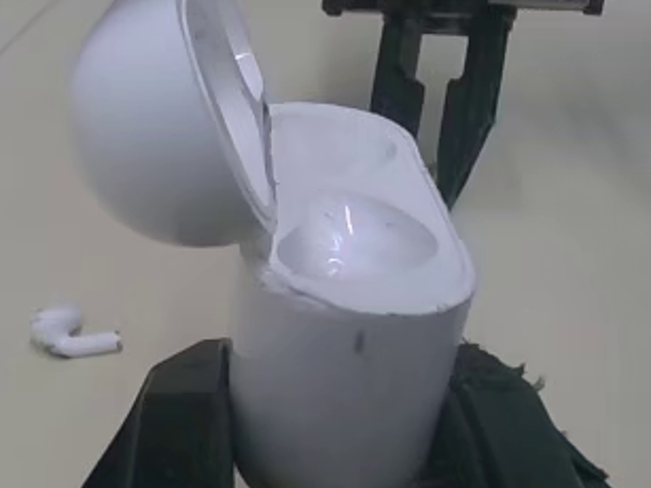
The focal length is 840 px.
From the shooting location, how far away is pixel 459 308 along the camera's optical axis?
7.1 cm

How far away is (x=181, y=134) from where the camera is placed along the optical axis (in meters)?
0.06

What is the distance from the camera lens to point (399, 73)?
31.6 centimetres

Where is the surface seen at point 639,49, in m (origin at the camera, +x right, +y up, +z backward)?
(0.159, 0.098, -0.444)

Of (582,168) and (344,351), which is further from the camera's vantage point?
(582,168)

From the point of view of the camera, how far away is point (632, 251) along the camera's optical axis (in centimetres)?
30.3

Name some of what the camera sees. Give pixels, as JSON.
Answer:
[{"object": "open earbud case", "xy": [357, 289]}]

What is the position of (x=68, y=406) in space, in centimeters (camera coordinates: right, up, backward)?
(-7.7, -4.8, -24.2)

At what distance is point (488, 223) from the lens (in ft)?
1.03

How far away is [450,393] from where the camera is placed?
0.256 feet

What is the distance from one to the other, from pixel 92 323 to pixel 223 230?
215mm

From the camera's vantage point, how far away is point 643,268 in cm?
29.5

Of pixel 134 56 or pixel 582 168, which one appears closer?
pixel 134 56

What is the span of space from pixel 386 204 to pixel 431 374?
1.7cm

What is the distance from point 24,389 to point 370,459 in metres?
0.20

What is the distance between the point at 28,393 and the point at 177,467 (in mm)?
199

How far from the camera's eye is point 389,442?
2.95 inches
